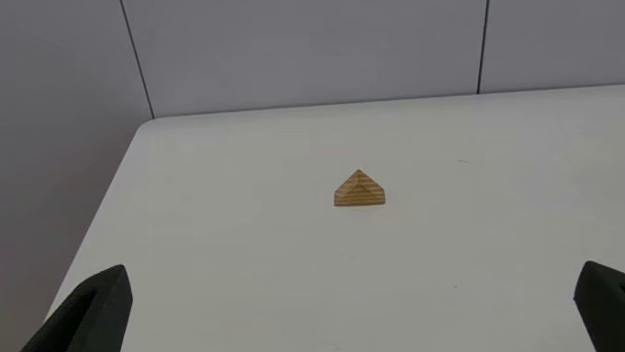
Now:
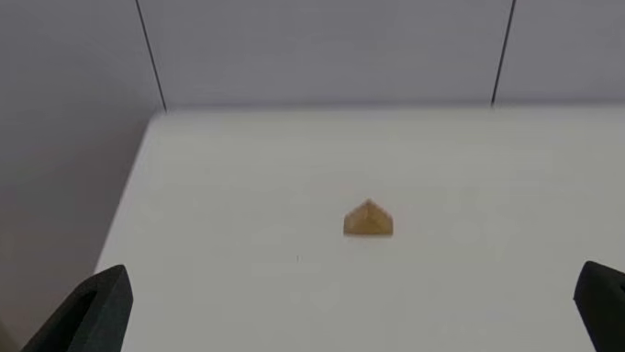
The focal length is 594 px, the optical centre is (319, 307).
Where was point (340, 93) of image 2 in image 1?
[326, 89]
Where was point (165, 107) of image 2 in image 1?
[153, 114]
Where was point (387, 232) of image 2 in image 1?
[379, 201]
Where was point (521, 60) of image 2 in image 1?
[503, 45]
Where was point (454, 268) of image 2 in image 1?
[451, 228]
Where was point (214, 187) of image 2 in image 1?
[201, 175]
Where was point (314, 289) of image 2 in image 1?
[305, 253]
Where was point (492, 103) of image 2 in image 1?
[477, 92]
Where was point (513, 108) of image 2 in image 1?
[499, 95]
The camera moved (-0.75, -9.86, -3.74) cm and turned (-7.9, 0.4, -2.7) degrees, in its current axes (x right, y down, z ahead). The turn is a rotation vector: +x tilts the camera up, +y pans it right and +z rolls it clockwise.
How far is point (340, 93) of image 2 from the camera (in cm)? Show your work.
Same point in image 1: (326, 89)
Lens distortion: small
Corrected for the turn = (326, 89) rotated by (7.9, -0.4, 2.7) degrees = (335, -9)
Shift in y = -9 - 93 = -102 px
Pixels from centre = -9 - 307 = -316 px
Depth = (focal length × move down - pixels from centre × move ahead) / shift = (594 × (-9.86) - (-316) × (-3.74)) / (-102) = (-5856.84 - 1181.84) / (-102) = -7038.68 / (-102) = 69.0 cm
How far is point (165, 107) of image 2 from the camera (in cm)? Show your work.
Same point in image 1: (153, 114)
Lens distortion: small
Corrected for the turn = (153, 114) rotated by (7.9, -0.4, 2.7) degrees = (151, 10)
Shift in y = 10 - 107 = -97 px
Pixels from centre = 10 - 307 = -297 px
Depth = (focal length × move down - pixels from centre × move ahead) / shift = (594 × (-9.86) - (-297) × (-3.74)) / (-97) = (-5856.84 - 1110.78) / (-97) = -6967.62 / (-97) = 71.8 cm
